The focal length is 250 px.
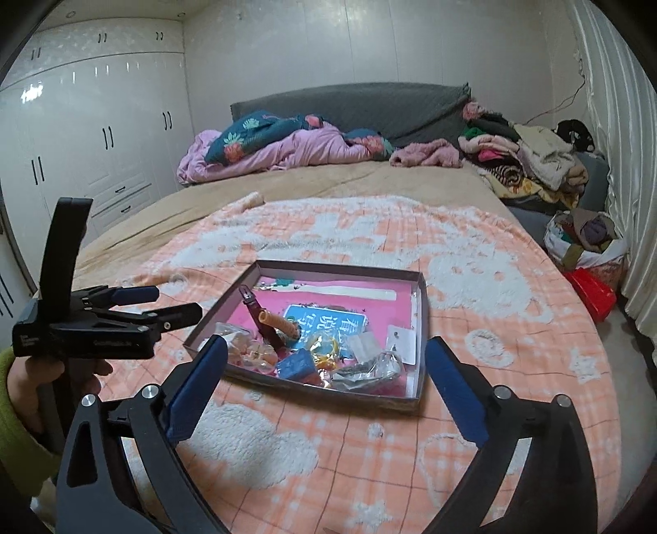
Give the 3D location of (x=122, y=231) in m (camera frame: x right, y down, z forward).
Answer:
(-1.005, -0.190, 0.931)

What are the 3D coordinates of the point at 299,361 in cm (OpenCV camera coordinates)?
(-2.9, 10.2, 26.8)

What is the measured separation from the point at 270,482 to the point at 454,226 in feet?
2.173

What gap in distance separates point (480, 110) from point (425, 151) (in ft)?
2.400

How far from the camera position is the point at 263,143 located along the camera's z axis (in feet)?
4.732

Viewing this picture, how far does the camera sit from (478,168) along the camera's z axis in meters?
1.308

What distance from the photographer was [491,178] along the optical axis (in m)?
1.198

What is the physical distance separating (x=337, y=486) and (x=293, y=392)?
4.67 inches

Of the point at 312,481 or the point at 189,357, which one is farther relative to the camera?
the point at 189,357

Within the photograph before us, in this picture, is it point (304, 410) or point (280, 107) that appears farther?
point (280, 107)

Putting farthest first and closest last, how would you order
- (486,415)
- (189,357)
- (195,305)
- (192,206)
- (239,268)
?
(192,206)
(239,268)
(189,357)
(195,305)
(486,415)

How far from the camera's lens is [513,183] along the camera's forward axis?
1146 millimetres

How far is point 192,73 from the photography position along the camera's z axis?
6.419 feet

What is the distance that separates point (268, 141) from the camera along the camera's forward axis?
1447 mm

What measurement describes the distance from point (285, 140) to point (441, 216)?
1200mm

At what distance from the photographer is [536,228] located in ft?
3.739

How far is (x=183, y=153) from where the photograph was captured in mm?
2349

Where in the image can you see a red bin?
[591, 290]
